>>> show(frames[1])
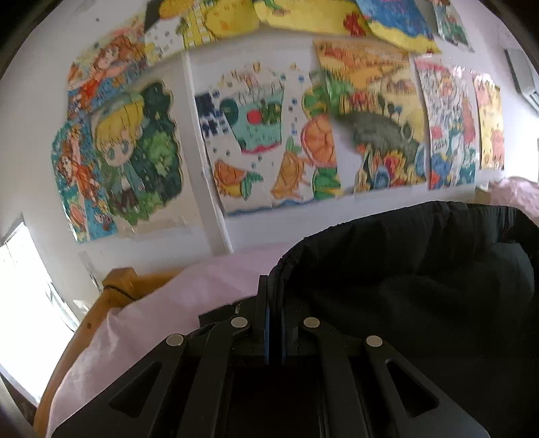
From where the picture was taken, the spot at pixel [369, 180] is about 44.2 cm away.
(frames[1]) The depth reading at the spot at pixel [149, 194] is 42.6 cm.
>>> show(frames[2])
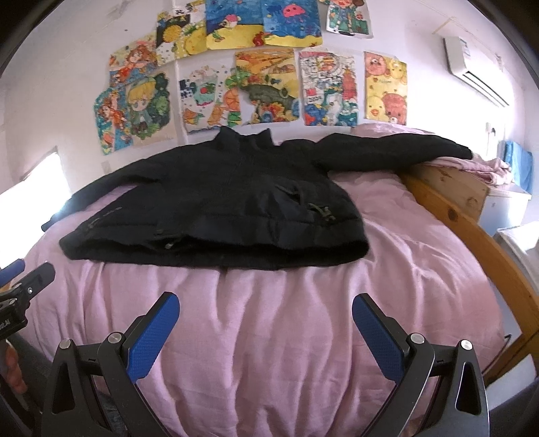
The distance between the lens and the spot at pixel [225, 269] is 24.2 cm.
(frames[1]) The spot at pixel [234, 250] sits 49.9 cm from the camera.
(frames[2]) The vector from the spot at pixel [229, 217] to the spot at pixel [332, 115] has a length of 86.2 cm.
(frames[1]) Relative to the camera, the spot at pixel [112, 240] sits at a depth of 47.0 cm.
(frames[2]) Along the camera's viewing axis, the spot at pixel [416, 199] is 40.9 cm out.
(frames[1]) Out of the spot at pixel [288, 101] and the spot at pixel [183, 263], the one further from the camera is the spot at pixel [183, 263].
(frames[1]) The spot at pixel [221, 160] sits 40.2 cm from the camera.
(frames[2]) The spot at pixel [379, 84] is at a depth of 71.2 cm.
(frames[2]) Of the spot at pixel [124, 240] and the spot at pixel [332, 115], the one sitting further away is the spot at pixel [332, 115].
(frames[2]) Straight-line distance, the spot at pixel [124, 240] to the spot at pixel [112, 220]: 6.4 cm.
